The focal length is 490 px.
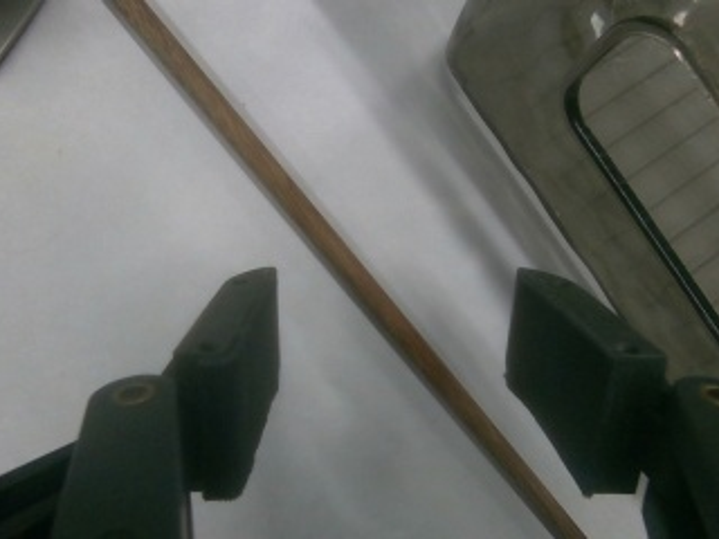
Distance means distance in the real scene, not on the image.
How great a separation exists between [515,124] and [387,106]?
0.035 m

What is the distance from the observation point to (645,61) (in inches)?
5.45

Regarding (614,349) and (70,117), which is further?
(70,117)

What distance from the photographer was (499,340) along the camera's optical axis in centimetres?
13.1

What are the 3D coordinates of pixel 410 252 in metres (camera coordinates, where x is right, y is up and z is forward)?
(0.013, 0.005, 0.131)

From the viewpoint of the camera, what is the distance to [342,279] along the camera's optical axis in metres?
0.129

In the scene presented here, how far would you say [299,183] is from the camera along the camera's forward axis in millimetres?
131

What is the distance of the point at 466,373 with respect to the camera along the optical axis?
129 mm

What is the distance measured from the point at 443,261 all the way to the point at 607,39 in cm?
6.4

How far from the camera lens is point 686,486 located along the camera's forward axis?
60mm

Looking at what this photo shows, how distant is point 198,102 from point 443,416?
0.347 ft

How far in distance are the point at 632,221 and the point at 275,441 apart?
9.8 centimetres

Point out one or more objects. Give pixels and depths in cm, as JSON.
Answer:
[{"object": "brown chopstick", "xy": [347, 263], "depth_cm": 12.9}]

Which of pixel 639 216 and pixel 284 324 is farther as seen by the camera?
pixel 284 324

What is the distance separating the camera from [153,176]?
128mm

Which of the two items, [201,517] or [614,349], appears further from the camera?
[201,517]

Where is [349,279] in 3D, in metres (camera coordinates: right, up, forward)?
(-0.003, -0.003, 0.128)

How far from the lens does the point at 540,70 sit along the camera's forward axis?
0.341 ft
